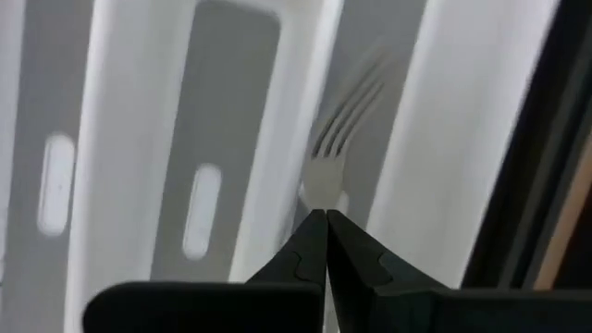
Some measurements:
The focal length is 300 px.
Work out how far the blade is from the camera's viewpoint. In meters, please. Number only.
no blade in view
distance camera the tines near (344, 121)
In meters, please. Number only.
0.117
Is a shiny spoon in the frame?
no
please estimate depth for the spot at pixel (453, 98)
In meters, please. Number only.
0.120
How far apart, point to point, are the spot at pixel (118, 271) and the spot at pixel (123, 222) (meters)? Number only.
0.021
